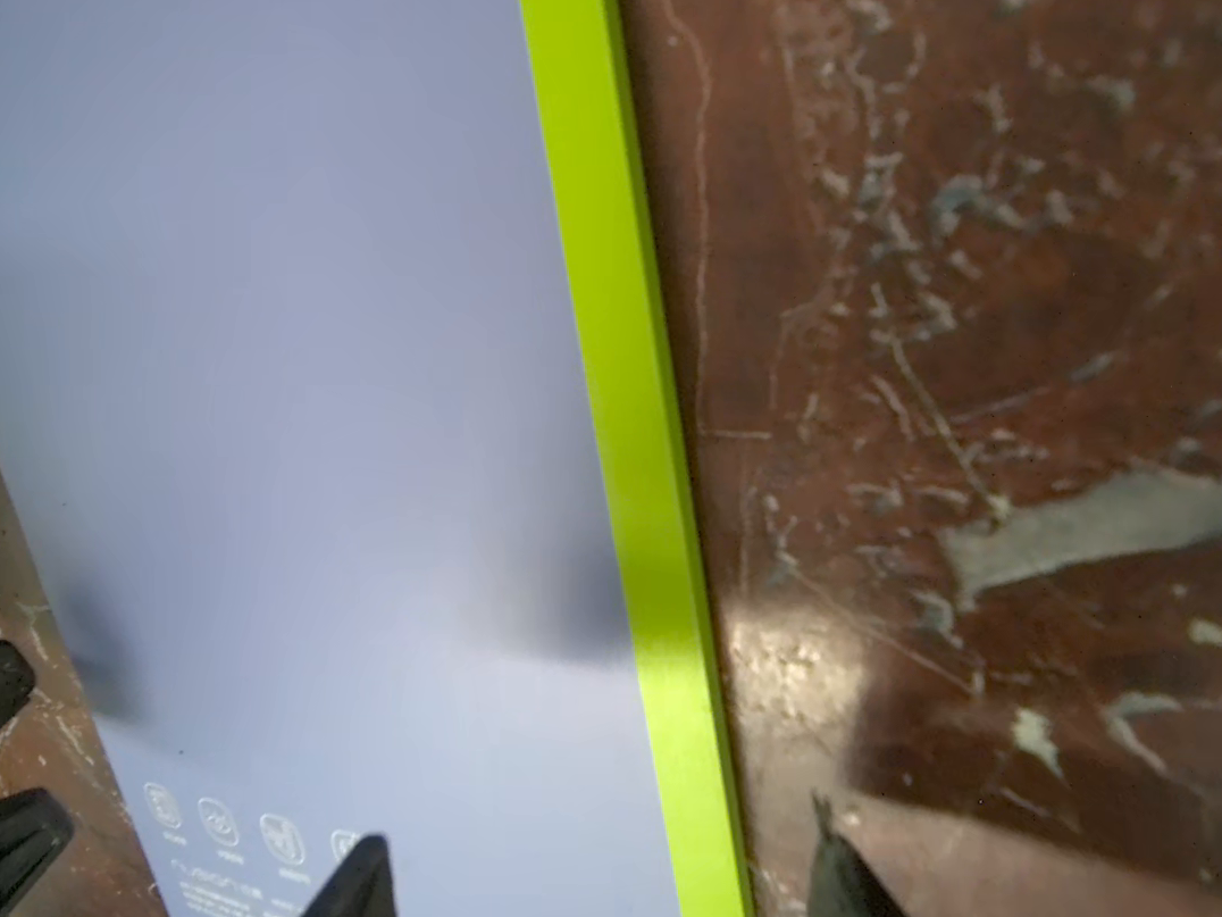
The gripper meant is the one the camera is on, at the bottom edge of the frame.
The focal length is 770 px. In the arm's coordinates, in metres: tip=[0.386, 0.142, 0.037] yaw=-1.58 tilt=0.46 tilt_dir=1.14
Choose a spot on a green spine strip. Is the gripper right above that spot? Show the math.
Green spine strip: at (622, 360)
Spot straight below the gripper: (666, 755)
Gap right in the image ≈ -0.007 m
Gap up in the image ≈ 0.057 m
Image right, in the arm's axes = (cos(yaw), sin(yaw)) = (cos(-1.58), sin(-1.58)) = (-0.009, -1.000)
Image up, in the arm's axes = (-sin(yaw), cos(yaw)) = (1.000, -0.009)
Move = gap right × image right + gap up × image up = -0.007 × (-0.009, -1.000) + 0.057 × (1.000, -0.009) = (0.057, 0.006) m
Goal = tip + move = (0.386, 0.142) + (0.057, 0.006) = (0.443, 0.148) m
Length of the move = √(0.057² + 0.006²) = 0.057 m
Lined up (within 0.02 m)? 0.057 ≥ 0.02, so no
